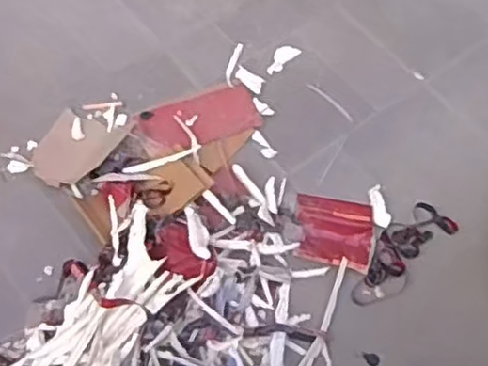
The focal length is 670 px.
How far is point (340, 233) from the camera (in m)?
1.88
